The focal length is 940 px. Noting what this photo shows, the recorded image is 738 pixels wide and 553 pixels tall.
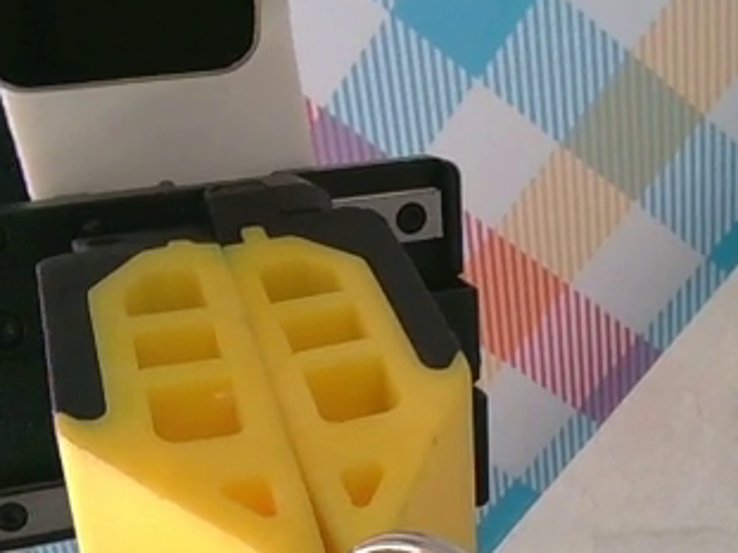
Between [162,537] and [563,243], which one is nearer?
[162,537]

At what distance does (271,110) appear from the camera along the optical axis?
0.159 m

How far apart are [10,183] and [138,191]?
0.254ft

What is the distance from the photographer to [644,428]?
745 millimetres

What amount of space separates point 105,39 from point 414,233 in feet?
0.216

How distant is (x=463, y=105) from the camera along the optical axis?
0.761 m

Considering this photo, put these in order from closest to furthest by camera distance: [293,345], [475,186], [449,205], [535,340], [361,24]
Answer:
[293,345] < [449,205] < [361,24] < [475,186] < [535,340]

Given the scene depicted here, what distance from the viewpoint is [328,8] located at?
723 millimetres

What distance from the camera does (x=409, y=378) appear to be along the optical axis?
0.369 ft

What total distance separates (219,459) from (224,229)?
50mm

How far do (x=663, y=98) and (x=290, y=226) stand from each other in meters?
0.704

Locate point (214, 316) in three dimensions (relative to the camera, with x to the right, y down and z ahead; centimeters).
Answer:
(-2.0, 0.5, 12.0)

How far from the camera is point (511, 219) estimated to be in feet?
2.611

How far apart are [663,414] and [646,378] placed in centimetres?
5.0

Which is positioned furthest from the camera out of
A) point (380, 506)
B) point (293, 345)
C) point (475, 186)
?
point (475, 186)

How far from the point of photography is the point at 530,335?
832mm

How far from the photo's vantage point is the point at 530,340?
0.833 meters

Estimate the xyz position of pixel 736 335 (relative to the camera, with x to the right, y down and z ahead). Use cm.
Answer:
(27.8, 4.6, 71.7)

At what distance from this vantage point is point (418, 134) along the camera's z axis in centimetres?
76.2

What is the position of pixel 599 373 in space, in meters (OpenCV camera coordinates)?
(0.209, 0.090, 0.854)

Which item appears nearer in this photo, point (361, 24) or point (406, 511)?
point (406, 511)

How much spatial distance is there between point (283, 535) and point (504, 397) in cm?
77.2

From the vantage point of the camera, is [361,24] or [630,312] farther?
[630,312]
